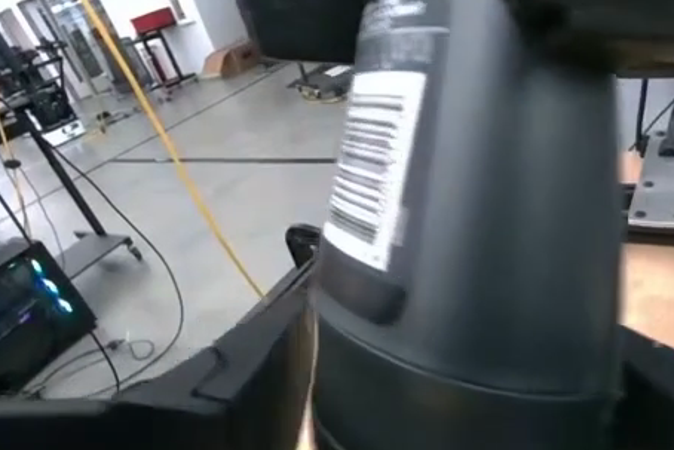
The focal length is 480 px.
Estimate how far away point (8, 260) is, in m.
1.968
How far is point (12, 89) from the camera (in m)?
2.142
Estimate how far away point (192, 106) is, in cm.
566.0
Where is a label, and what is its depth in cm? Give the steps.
Location: (385, 101)
Endpoints: (355, 256), (390, 71)
Size in the image = √((390 - 355)² + (256 - 71)²) = 188 px
Actual size ≈ 2.4 cm
Distance from the camera = focal length · actual size / size in the image = 480 · 2.4 / 188 = 6.1 cm
